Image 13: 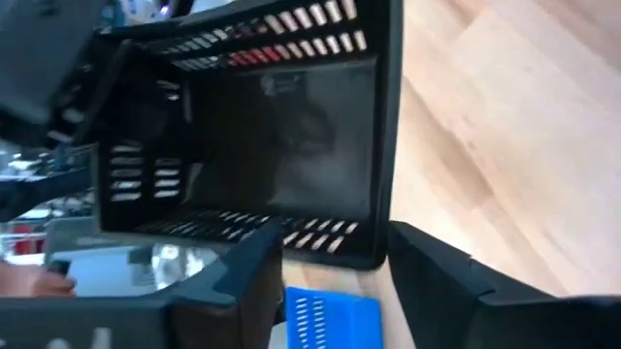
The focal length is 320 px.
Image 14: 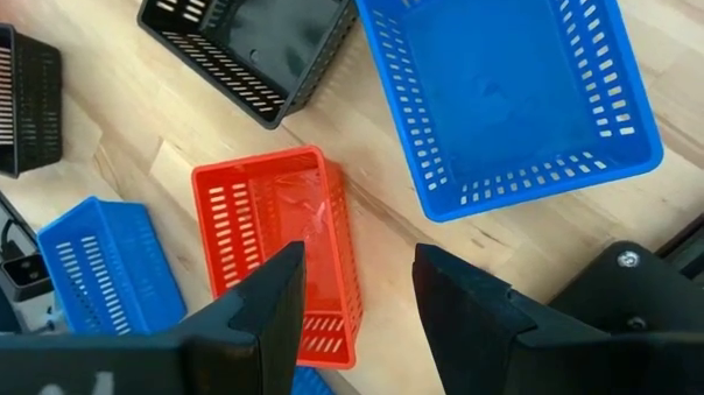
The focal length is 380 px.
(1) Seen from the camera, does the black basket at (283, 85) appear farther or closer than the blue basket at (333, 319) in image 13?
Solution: closer
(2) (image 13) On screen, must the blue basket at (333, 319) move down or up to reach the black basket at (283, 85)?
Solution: up
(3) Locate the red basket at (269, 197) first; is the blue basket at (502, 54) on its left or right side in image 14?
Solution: right
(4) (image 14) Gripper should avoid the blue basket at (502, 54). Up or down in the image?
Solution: down
